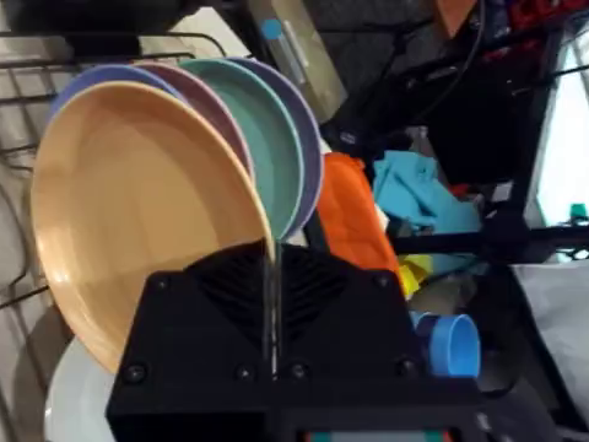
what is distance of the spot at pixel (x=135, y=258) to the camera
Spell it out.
Twenty-four centimetres

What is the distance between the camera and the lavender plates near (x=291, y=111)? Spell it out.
Thirty-seven centimetres

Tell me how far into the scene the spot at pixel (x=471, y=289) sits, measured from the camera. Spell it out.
Two hundred eleven centimetres

